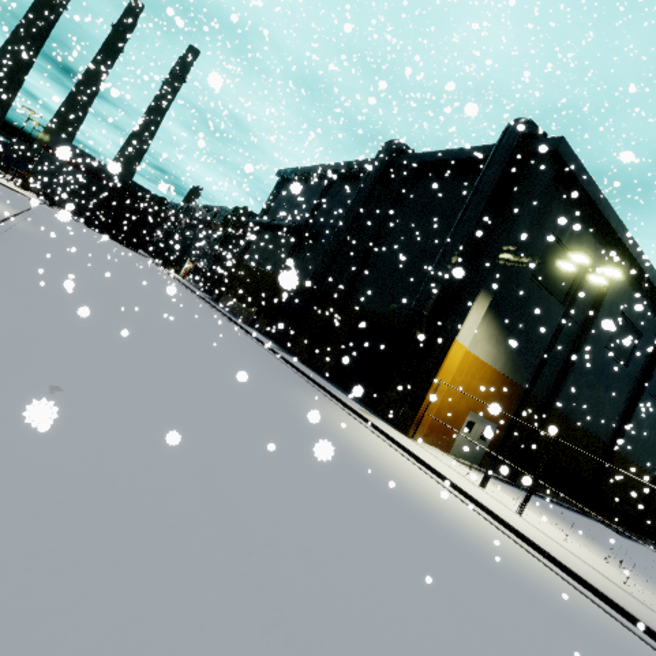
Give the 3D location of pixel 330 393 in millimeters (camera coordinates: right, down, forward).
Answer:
(126, 3123, 21747)

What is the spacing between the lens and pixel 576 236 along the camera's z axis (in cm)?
2400

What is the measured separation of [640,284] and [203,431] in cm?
3106

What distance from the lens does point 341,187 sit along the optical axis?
117 ft

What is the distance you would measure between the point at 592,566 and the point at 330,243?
845 inches

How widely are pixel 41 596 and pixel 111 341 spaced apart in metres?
8.15

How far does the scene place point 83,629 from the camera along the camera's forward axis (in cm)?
315

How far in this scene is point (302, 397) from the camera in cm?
1740

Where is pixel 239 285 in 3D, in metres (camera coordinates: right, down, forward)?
(-8.78, -4.33, 42.86)

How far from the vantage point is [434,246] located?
24.6 metres

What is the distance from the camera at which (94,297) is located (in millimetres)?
14677

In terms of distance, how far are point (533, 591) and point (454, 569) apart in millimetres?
2517

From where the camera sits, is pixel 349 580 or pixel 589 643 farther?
pixel 589 643

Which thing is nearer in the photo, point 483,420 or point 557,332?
point 557,332

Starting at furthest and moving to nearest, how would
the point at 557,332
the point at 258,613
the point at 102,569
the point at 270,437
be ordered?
the point at 557,332, the point at 270,437, the point at 258,613, the point at 102,569

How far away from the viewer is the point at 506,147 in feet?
68.3

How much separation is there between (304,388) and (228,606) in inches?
639

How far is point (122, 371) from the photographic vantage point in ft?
29.0

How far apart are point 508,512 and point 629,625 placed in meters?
4.87

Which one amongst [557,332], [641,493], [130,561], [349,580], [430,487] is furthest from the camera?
[641,493]

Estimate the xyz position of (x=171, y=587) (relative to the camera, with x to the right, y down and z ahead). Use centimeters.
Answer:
(-137, 224, 398)

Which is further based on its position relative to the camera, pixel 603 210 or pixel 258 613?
pixel 603 210

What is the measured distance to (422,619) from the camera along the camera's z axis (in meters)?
5.82
